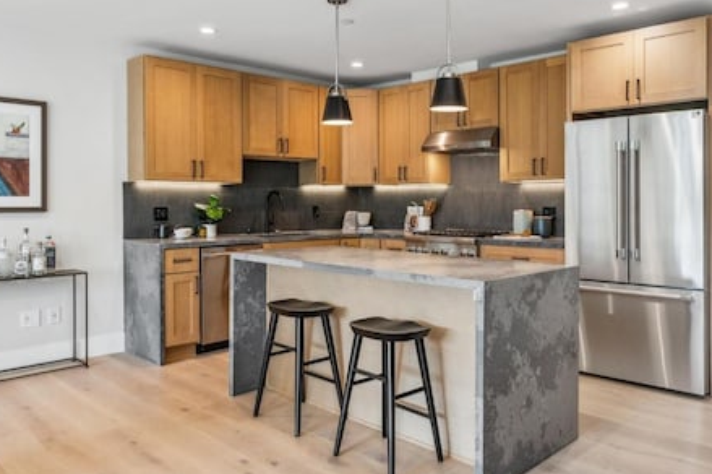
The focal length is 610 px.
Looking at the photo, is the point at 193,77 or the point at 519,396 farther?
the point at 193,77

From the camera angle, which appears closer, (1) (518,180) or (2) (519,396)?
(2) (519,396)

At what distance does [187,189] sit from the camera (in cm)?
544

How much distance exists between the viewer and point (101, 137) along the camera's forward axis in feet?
16.1

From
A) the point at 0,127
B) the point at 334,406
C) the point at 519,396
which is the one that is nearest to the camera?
the point at 519,396

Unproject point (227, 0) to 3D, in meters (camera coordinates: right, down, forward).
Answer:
(-0.82, -1.52, 3.86)

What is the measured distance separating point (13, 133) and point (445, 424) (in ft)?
12.1

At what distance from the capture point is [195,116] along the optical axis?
5118mm

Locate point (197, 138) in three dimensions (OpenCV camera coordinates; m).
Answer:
(-1.34, -0.83, 5.14)

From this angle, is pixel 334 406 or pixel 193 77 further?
pixel 193 77

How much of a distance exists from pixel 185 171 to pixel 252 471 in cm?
291

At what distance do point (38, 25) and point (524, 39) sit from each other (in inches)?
144

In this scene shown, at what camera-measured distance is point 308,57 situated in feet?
17.7

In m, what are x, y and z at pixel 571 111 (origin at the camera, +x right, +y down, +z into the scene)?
(1.61, -0.94, 4.49)

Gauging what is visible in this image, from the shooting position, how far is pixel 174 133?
4.98 meters

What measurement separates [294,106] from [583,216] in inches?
115

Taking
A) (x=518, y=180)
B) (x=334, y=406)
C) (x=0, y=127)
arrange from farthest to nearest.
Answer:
(x=518, y=180)
(x=0, y=127)
(x=334, y=406)

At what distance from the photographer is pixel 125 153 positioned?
5.04m

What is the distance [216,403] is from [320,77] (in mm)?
3726

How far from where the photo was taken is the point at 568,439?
310cm

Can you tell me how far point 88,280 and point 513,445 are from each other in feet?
11.8

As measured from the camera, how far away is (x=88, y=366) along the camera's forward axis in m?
4.65

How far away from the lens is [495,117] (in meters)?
5.30
